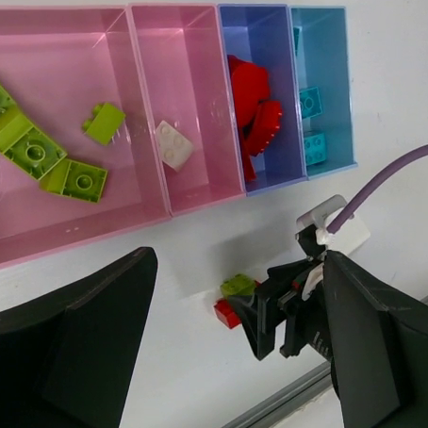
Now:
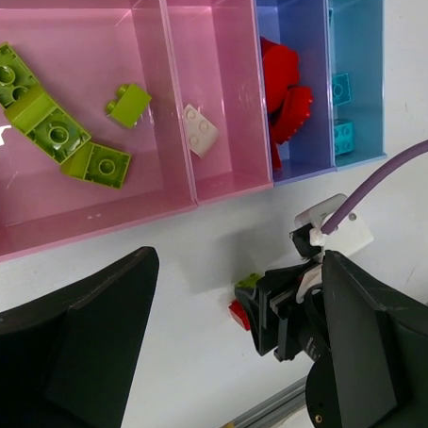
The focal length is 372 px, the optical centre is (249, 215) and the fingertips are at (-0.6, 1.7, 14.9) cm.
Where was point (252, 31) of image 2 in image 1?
[219, 50]
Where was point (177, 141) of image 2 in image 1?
[150, 156]
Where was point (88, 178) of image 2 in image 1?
[66, 193]
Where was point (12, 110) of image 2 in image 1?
out of view
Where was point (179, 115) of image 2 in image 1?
[151, 130]
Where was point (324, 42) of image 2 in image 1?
[290, 59]
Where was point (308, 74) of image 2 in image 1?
[277, 89]
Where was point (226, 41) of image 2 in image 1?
[197, 61]
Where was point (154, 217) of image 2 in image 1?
[129, 228]
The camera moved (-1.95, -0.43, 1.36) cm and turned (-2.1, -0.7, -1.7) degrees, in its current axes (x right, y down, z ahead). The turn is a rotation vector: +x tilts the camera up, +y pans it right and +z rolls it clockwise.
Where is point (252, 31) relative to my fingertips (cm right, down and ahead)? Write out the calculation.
Same point in image 1: (219, 50)
Lens distortion: small
With the camera's turn undone = (219, 50) rotated by (2.1, 0.7, 1.7) degrees = (228, 33)
Shift in x = 228 - 252 = -24 px
Pixels from centre = 228 - 249 = -21 px
Depth = (focal length · move right - pixels from centre · move ahead) / shift = (372 · (-1.95) - (-21) · 1.36) / (-24) = (-725.4 - (-28.56)) / (-24) = -696.84 / (-24) = 29.0 cm
Right of the camera ≈ 0.2 cm
Down from the camera ≈ -14.5 cm
From the fingertips = (right, down, depth) - fingertips = (0.2, -14.5, 29.0) - (-0.6, 1.7, 14.9) = (0.8, -16.2, 14.1) cm
Between the fingers? no
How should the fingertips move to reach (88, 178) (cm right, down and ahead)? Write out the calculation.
Same point in image 1: (66, 193)
Lens distortion: small
With the camera's turn undone = (66, 193) rotated by (2.1, 0.7, 1.7) degrees = (72, 174)
Shift in x = 72 - 88 = -16 px
Pixels from centre = 72 - 249 = -177 px
Depth = (focal length · move right - pixels from centre · move ahead) / shift = (372 · (-1.95) - (-177) · 1.36) / (-16) = (-725.4 - (-240.72)) / (-16) = -484.68 / (-16) = 30.3 cm
Right of the camera = (x - centre x) · depth / focal length = (88 - 249) · 30.3 / 372 = -13.1 cm
Down from the camera = (y - centre y) · depth / focal length = (178 - 215) · 30.3 / 372 = -3.0 cm
From the fingertips = (right, down, depth) - fingertips = (-13.1, -3.0, 30.3) - (-0.6, 1.7, 14.9) = (-12.5, -4.7, 15.4) cm
Between the fingers? no
